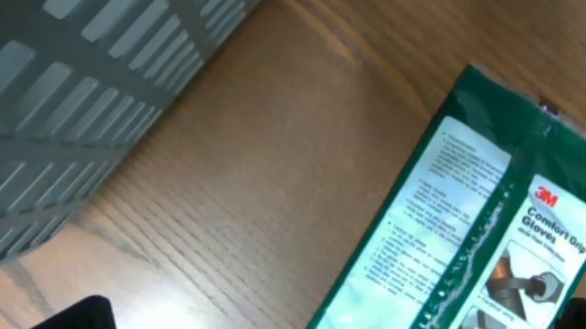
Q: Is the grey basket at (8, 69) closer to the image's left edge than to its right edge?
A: yes
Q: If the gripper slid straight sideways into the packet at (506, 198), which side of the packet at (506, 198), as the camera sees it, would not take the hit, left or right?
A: right
